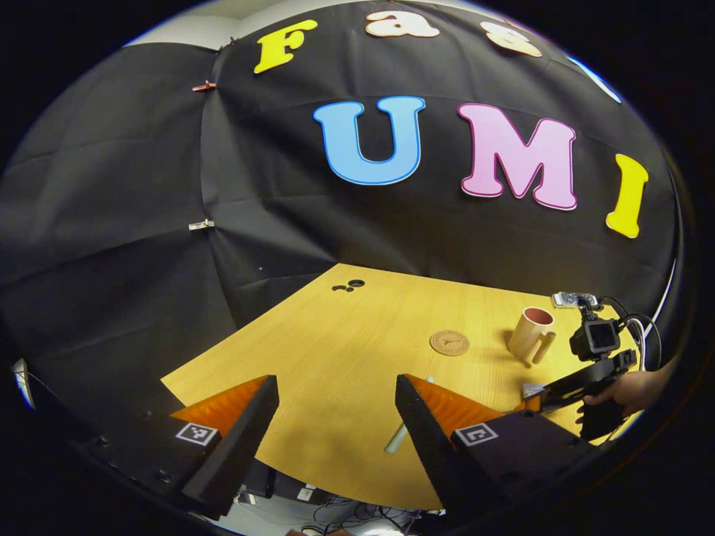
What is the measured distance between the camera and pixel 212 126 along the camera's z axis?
641mm

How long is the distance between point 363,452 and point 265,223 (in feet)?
2.642

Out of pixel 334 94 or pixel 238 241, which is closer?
pixel 334 94

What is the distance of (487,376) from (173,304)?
2.929 ft

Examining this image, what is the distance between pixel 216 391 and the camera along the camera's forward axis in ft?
1.000

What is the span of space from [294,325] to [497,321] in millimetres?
520

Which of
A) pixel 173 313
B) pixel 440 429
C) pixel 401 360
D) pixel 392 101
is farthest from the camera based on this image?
pixel 173 313

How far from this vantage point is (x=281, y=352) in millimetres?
435

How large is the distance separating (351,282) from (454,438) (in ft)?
2.297

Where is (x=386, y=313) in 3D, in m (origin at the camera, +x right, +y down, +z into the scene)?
(0.074, 0.132, 0.592)

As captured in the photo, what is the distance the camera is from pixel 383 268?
2.707 feet

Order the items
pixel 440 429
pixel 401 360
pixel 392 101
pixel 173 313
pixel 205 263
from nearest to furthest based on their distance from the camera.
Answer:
1. pixel 440 429
2. pixel 401 360
3. pixel 392 101
4. pixel 173 313
5. pixel 205 263

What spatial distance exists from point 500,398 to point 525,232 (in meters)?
0.514

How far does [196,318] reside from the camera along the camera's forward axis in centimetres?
66.9

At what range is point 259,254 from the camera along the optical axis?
812 millimetres

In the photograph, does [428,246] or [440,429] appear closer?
[440,429]

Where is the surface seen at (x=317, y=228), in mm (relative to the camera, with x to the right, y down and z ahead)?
(-135, -156, 799)

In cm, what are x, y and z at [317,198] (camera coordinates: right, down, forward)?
(-12.9, -26.2, 74.9)

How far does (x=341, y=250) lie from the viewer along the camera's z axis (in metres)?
0.835

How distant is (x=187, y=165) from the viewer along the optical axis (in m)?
0.609

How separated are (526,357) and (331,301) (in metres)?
0.527

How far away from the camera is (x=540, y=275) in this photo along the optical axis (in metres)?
0.614
